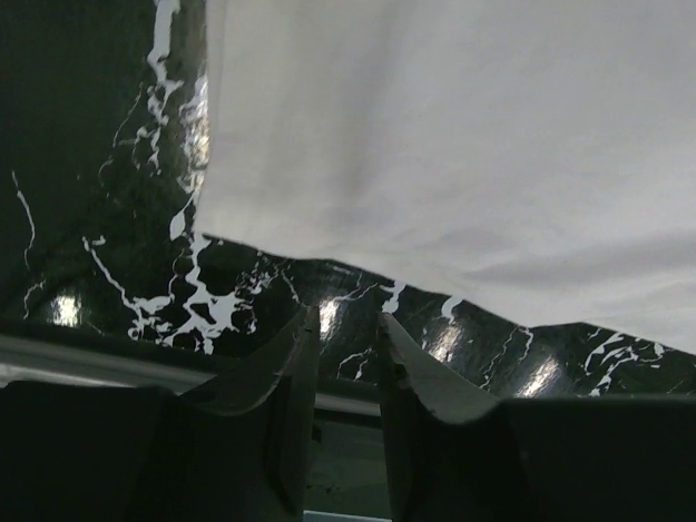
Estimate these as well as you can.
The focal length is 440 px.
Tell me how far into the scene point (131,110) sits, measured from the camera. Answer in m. Depth: 0.174 m.
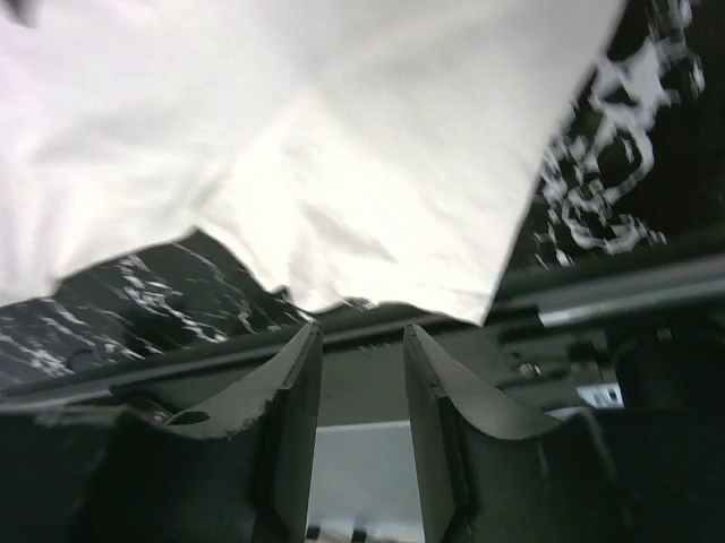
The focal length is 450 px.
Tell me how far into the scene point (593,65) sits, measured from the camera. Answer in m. Depth: 0.180 m.
